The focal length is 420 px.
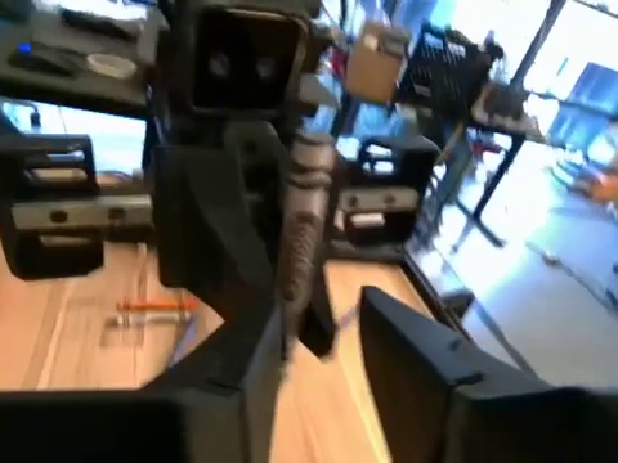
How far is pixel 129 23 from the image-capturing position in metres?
1.14

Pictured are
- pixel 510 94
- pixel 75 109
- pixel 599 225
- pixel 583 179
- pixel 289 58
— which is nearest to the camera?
pixel 289 58

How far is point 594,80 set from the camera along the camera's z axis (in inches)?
168.73

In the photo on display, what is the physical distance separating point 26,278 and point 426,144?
17.8 cm

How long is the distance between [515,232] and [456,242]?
742 millimetres

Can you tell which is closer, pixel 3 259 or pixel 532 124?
pixel 3 259

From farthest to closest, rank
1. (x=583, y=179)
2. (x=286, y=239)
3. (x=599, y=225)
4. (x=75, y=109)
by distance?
(x=583, y=179) > (x=599, y=225) > (x=75, y=109) > (x=286, y=239)

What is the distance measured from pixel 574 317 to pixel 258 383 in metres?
3.04

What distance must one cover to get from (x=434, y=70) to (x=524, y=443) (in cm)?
235.3

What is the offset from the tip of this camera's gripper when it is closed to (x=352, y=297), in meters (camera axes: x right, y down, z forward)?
(0.057, 0.077, 0.498)

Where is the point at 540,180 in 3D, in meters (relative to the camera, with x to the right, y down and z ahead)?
(2.593, -0.573, 4.813)

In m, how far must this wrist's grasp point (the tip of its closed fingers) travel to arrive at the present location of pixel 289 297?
0.01

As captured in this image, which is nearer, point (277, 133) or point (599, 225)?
point (277, 133)

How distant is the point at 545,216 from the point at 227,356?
443.3cm

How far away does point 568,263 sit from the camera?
126.08 inches

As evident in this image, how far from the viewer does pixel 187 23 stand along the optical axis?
0.15m

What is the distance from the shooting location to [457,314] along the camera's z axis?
64.4 cm

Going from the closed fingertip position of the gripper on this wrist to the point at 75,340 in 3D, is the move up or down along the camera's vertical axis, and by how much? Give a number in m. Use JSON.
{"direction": "down", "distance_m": 0.091}

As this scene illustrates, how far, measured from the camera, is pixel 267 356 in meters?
0.07

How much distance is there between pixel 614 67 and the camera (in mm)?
4236

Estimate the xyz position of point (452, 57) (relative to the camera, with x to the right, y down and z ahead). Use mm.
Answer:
(718, -877, 2128)

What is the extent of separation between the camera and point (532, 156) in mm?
4858

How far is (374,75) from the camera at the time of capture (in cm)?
220.1

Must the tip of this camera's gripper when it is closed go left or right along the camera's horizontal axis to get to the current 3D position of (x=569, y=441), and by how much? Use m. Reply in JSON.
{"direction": "right", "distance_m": 0.020}

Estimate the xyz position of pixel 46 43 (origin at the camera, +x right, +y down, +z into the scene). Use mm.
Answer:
(-601, -433, 916)

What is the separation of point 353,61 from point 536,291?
1848mm

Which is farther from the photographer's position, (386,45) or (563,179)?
(563,179)
